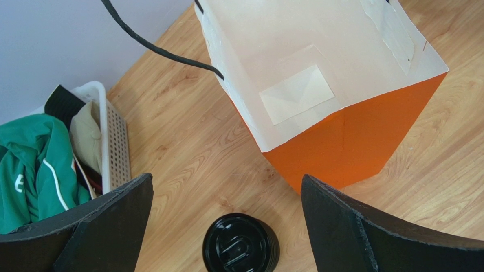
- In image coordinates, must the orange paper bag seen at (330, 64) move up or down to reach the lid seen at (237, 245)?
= down
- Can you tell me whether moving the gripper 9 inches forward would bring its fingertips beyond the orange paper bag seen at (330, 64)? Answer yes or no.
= No
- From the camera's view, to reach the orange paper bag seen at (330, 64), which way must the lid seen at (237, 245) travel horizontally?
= right
